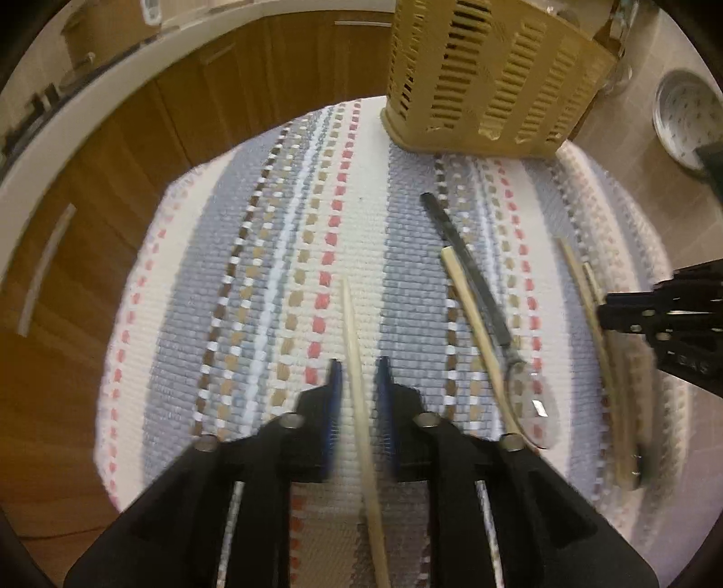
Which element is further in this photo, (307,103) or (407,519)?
(307,103)

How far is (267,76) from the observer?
1.922 feet

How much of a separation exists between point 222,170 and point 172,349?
0.454 ft

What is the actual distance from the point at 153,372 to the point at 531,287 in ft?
0.773

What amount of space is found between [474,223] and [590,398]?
14.5 centimetres

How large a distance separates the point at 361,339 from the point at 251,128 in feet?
2.380

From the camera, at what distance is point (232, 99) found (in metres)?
0.458

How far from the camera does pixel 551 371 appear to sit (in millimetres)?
135

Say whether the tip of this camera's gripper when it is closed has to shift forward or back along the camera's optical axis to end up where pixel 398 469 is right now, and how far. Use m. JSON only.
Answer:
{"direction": "back", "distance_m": 0.069}

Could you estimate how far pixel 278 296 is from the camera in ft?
0.473

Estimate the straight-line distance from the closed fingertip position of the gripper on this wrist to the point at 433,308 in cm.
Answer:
5.2

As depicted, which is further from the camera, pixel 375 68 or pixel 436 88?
pixel 375 68

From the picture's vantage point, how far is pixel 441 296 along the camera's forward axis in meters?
0.149

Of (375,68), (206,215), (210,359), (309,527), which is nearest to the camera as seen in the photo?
(309,527)

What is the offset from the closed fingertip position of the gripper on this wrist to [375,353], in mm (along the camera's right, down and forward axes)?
(7, -8, 6)

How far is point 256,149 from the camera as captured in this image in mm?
188

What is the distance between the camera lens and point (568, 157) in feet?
0.734

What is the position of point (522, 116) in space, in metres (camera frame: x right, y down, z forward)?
(0.130, -0.148, 0.160)

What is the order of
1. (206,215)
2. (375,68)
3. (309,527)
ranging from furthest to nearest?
(375,68) → (206,215) → (309,527)

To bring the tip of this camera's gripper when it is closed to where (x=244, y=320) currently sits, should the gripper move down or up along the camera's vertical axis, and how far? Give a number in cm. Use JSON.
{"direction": "up", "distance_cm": 2.4}

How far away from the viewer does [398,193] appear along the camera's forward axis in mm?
175

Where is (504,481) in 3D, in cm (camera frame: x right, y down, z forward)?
(3.6, 4.6, 5.2)

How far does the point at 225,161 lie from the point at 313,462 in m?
0.220

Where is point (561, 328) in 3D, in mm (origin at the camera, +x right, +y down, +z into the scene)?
(130, 19, 146)

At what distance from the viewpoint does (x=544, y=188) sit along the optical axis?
0.636 feet

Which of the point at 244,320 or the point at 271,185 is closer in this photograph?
the point at 244,320

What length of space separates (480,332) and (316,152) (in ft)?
0.555
